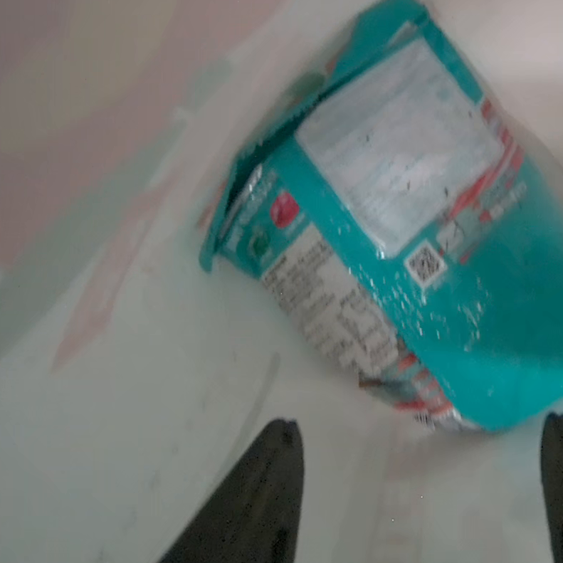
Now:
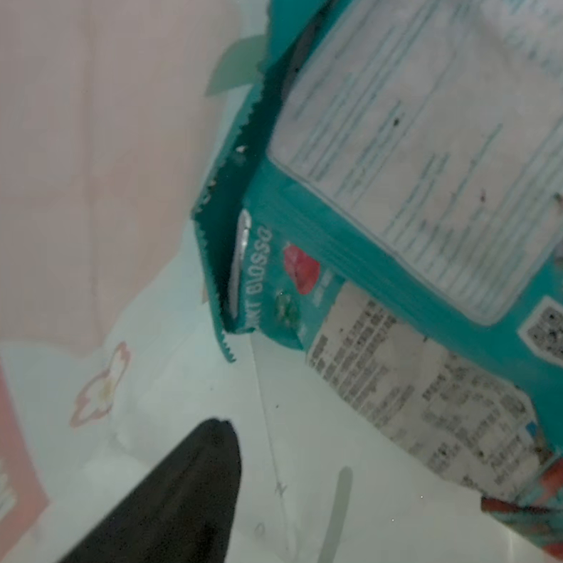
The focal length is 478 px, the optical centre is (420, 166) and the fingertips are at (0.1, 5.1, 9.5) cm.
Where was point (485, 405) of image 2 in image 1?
[374, 318]
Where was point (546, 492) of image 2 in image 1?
[399, 371]
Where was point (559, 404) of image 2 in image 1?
[415, 310]
